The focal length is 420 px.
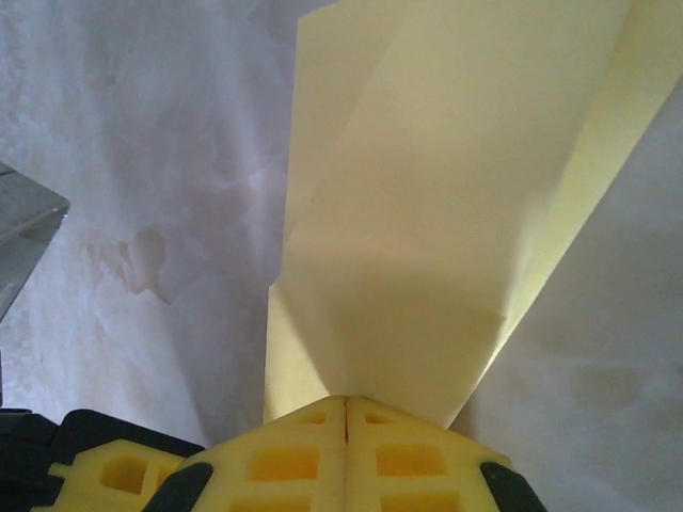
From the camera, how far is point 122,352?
17.8 centimetres

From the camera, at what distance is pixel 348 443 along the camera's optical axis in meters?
0.070

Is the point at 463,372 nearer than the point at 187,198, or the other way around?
the point at 463,372

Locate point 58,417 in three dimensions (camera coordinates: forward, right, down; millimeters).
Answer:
(241, -165, 91)

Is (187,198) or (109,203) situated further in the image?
(109,203)

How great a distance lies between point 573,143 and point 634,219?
0.014m

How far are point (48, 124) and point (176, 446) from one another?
0.661 feet

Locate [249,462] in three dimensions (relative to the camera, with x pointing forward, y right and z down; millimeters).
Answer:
(65, -14, 32)

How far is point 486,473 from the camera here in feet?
0.200

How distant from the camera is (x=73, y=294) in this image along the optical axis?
213 mm

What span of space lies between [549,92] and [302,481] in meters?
0.069

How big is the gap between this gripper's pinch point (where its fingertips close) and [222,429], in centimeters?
5.7

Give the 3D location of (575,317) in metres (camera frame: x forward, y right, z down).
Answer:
(0.066, 0.037, 0.009)

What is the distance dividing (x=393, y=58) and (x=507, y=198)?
0.117ft

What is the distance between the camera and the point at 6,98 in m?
0.274

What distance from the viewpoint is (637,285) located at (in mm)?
60

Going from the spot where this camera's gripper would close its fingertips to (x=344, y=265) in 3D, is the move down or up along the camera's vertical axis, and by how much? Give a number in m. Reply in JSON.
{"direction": "up", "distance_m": 0.034}

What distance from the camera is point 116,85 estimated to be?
0.167 m

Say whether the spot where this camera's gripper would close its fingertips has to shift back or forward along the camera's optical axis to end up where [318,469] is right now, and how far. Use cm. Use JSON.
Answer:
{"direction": "back", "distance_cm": 3.1}

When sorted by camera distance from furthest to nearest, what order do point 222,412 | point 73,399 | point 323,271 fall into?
point 73,399 → point 222,412 → point 323,271

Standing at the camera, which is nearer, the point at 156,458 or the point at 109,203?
the point at 156,458

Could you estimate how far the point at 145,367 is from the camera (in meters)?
0.165

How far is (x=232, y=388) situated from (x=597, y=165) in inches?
4.35

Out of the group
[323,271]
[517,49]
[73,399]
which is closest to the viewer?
[517,49]

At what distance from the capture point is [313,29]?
97mm

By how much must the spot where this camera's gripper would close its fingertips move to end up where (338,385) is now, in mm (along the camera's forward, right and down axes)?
(-1, -1, -8)

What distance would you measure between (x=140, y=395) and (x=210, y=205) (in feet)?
0.301
